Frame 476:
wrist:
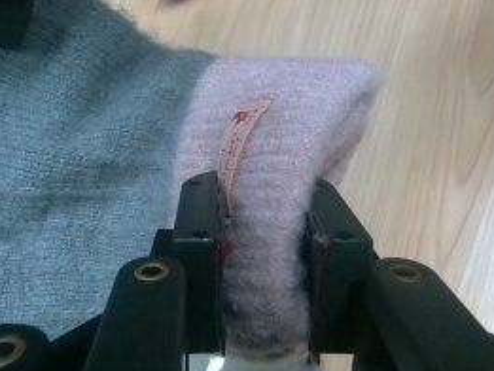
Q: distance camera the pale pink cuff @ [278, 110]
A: From the viewpoint of this photo, the pale pink cuff @ [278, 110] is 10.7 cm away.
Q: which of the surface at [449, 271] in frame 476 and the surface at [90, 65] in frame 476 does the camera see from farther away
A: From the camera's viewpoint, the farther of the surface at [449, 271] in frame 476 and the surface at [90, 65] in frame 476 is the surface at [449, 271] in frame 476.
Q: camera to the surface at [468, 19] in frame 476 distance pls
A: Along the camera's viewing axis, the surface at [468, 19] in frame 476 is 27.6 cm out.
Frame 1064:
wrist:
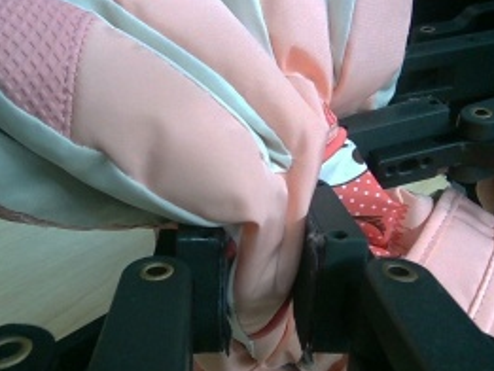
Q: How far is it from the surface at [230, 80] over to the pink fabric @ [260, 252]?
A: The estimated distance from the pink fabric @ [260, 252] to the surface at [230, 80] is 3.4 cm.
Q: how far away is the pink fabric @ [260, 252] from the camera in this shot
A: From the viewpoint of this photo, the pink fabric @ [260, 252] is 8.4 cm away.
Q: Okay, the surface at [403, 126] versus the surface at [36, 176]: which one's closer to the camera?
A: Between the surface at [403, 126] and the surface at [36, 176], the one more in the foreground is the surface at [36, 176].
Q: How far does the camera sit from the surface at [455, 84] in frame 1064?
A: The distance from the camera to the surface at [455, 84] in frame 1064 is 15.3 cm.
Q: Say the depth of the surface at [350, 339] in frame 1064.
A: The distance from the camera to the surface at [350, 339] in frame 1064 is 8.0 cm.
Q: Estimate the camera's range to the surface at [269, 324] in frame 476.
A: The camera sees the surface at [269, 324] in frame 476 at a depth of 8.8 cm.
